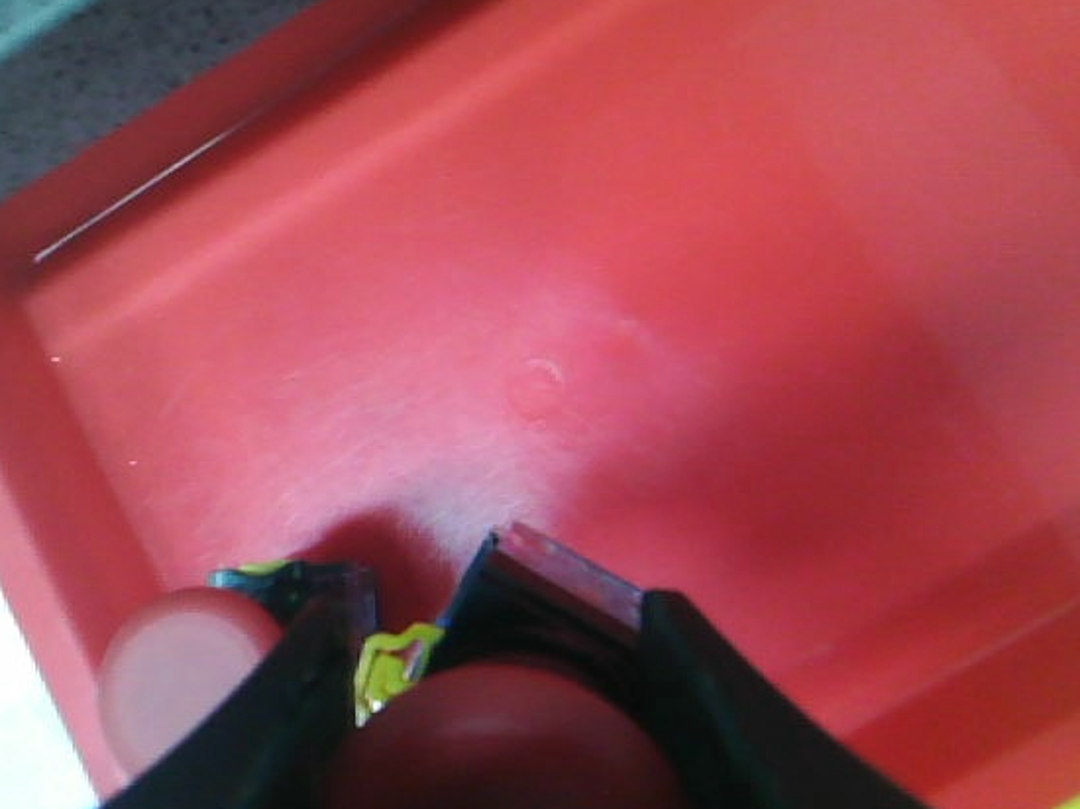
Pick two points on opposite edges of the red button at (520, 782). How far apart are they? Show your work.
Actual span ≈ 3.2 cm
Endpoints: (332, 782), (674, 782)
Apparent span = 674 − 332 = 342 px
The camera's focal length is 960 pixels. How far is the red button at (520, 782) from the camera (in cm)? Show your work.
Depth = focal length × actual span / apparent span = 960 × 3.2 / 342 = 9.0 cm
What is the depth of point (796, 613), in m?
0.233
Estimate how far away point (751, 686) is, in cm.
9.1
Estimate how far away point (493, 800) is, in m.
0.089
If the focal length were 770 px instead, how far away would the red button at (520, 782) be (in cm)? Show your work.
Depth = focal length × actual span / apparent span = 770 × 3.2 / 342 = 7.2 cm
